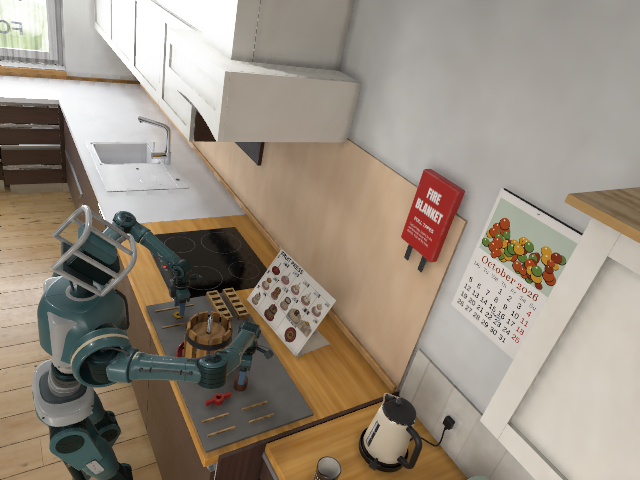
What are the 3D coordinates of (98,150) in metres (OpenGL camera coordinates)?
(-1.617, 0.653, -3.528)

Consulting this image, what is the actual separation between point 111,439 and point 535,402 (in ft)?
5.74

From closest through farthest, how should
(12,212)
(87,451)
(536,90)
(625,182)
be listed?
(625,182) → (536,90) → (87,451) → (12,212)

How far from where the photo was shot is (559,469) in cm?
105.5

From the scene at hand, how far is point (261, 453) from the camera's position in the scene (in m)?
1.70

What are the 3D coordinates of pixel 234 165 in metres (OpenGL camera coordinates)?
(-0.564, 0.491, -3.187)

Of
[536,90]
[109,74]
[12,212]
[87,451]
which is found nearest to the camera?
[536,90]

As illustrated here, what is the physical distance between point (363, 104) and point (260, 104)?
453 millimetres

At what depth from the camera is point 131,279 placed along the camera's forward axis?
228.5 cm

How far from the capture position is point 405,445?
65.33 inches

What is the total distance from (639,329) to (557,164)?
0.59 metres

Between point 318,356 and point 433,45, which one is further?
point 318,356

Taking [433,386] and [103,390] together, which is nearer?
[433,386]

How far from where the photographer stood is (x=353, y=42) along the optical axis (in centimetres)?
203.3

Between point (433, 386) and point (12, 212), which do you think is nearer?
point (433, 386)

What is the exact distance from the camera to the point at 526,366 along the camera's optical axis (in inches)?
42.64

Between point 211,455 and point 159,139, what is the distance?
2.83 metres

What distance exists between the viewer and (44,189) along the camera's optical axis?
14.727ft

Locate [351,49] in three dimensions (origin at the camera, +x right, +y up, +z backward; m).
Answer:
(0.134, 0.808, -2.049)

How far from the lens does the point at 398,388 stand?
201.2 centimetres

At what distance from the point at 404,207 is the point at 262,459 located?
3.480 feet

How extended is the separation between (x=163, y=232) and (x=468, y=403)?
1.81m

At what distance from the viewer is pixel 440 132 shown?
5.520 feet
